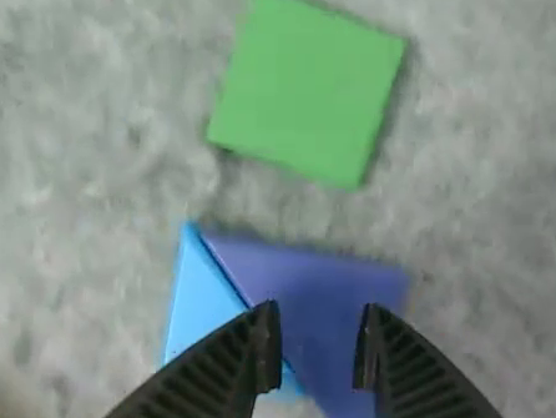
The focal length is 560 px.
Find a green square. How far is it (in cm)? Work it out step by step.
Location: (311, 74)
Endpoints: (281, 164), (333, 13)
Size in pixels = √((333 − 281)² + (164 − 13)²) = 160 px
Physical size ≈ 3.7 cm
Depth = focal length × physical size ÷ size in pixels = 560 × 3.7 ÷ 160 = 12.9 cm
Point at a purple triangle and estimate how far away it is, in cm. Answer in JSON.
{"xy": [322, 292], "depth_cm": 13.2}
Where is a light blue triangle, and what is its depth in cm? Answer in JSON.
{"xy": [206, 301], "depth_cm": 13.0}
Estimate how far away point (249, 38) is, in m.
0.129
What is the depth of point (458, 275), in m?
0.144
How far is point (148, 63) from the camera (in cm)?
13.8
